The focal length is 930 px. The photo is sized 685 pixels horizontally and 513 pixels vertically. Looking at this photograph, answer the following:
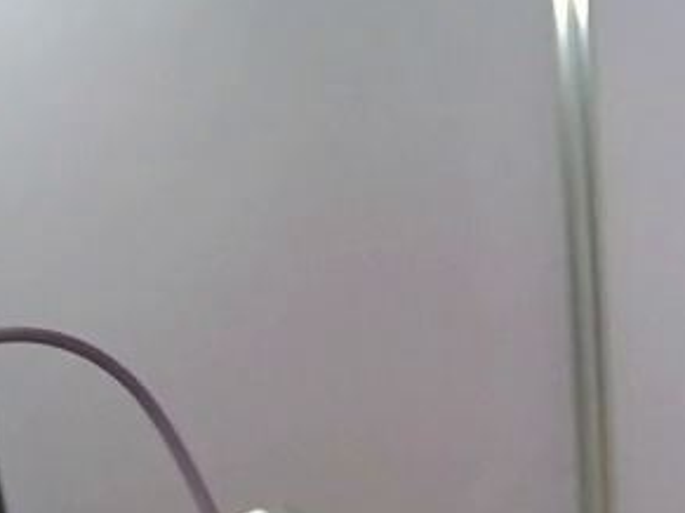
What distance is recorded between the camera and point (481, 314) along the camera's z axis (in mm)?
927

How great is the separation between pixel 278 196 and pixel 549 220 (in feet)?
0.984

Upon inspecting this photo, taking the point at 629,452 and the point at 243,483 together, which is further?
the point at 629,452

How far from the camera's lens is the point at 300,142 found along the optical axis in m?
0.835

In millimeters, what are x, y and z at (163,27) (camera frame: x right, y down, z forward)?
(-148, -188, 777)

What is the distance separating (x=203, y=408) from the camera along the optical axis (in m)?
0.793

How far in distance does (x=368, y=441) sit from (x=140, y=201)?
0.310 meters

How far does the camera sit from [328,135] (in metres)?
0.847

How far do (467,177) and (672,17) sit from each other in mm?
226

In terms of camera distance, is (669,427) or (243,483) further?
(669,427)

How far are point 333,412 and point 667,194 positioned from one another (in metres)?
0.372

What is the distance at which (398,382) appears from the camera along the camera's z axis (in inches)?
34.79

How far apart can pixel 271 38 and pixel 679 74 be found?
1.205 feet

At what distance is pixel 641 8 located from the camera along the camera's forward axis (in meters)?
0.900

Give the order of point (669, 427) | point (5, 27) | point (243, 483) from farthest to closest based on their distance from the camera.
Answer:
1. point (669, 427)
2. point (243, 483)
3. point (5, 27)

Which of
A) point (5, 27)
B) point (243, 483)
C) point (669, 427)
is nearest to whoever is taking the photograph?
point (5, 27)

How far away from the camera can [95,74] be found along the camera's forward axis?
0.751 metres

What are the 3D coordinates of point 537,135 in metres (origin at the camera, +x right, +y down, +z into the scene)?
(0.194, -0.119, 0.953)

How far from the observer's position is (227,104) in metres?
0.803

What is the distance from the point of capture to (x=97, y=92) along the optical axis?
2.467 ft

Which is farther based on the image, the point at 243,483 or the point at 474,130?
the point at 474,130

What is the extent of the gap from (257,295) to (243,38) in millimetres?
220

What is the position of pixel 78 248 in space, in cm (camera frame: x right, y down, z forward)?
(-21.5, -0.6, 74.4)
